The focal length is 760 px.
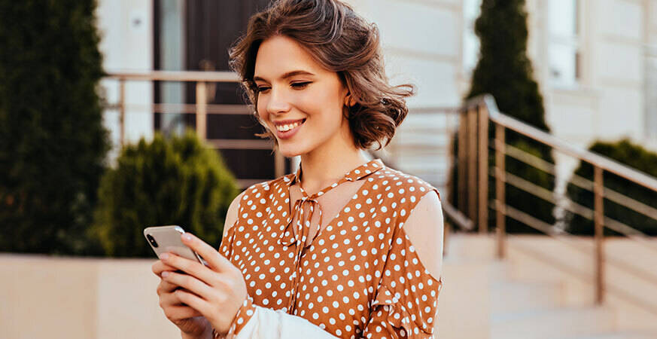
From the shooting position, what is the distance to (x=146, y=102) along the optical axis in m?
6.43

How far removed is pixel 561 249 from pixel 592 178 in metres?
0.86

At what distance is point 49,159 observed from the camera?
15.6 ft

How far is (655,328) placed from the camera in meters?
5.62

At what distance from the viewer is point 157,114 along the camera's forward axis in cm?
661

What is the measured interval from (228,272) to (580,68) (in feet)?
30.7

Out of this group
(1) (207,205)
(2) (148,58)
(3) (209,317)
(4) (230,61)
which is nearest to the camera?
(3) (209,317)

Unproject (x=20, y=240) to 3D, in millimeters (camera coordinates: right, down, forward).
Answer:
(-1899, 439, 4668)

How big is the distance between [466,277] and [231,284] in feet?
10.5

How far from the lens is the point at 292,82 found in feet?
4.75

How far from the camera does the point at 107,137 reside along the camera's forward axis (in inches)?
196

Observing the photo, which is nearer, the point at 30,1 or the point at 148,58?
the point at 30,1

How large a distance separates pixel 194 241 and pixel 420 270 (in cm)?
40

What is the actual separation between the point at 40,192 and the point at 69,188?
0.17m

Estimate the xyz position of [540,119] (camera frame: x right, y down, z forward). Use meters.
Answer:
(1.90, -0.45, 6.76)

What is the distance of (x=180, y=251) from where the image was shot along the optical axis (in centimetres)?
126

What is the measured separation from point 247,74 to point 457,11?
679cm

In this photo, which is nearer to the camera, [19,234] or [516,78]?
[19,234]

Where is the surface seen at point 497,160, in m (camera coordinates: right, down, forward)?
(1.26, -0.07, 5.67)

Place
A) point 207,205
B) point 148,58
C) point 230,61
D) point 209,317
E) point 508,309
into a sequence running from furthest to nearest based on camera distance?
point 148,58 > point 508,309 > point 207,205 > point 230,61 > point 209,317

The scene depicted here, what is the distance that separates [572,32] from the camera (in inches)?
390

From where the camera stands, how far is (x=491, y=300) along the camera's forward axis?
201 inches

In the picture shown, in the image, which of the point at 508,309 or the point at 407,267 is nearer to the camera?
the point at 407,267
